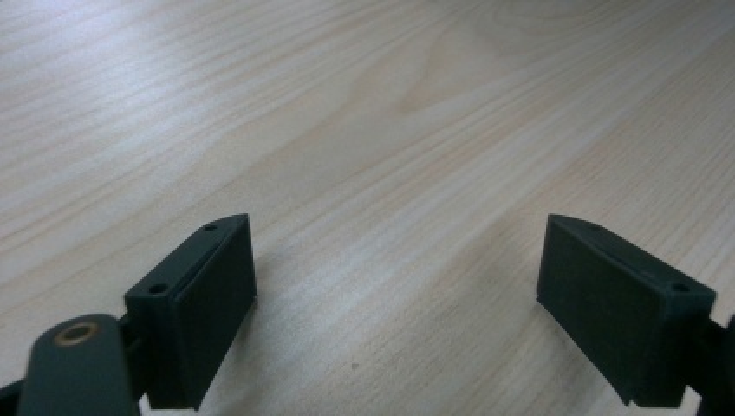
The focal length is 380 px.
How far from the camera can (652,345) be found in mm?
63

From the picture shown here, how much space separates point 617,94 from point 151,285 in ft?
0.581

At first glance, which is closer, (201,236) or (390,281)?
(201,236)

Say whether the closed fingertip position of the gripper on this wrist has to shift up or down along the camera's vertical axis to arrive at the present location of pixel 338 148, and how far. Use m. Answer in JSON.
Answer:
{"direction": "up", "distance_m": 0.028}

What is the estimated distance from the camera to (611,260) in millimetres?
71

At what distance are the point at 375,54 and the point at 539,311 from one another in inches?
4.54

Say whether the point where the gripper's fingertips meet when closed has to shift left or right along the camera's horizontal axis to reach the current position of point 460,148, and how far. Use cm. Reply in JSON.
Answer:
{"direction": "right", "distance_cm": 2.3}

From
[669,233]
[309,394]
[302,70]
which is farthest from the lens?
[302,70]

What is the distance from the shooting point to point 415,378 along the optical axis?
0.095 m

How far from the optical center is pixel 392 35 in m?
0.164

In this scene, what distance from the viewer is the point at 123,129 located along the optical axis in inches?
5.08

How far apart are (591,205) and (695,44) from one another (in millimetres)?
120

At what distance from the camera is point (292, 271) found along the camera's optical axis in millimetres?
107

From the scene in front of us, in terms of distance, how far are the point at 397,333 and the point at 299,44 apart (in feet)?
0.401

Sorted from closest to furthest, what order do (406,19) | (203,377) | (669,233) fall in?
(203,377) < (669,233) < (406,19)

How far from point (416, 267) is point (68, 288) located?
96 mm

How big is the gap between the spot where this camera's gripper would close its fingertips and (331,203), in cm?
2.3

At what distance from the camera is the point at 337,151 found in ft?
0.426

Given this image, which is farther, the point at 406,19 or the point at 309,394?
the point at 406,19

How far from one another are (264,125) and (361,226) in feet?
0.172

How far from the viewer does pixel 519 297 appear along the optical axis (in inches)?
4.24

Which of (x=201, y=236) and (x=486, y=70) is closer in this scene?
(x=201, y=236)

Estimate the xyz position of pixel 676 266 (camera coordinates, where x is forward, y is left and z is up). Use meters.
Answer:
(0.115, -0.096, -0.018)

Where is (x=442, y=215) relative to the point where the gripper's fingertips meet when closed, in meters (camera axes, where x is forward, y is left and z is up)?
(0.006, -0.014, 0.005)

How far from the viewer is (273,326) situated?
0.099 metres

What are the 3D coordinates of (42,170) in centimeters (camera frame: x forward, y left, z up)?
(11.9, 10.3, 1.2)

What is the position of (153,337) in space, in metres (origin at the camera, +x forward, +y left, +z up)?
(0.060, 0.035, -0.021)
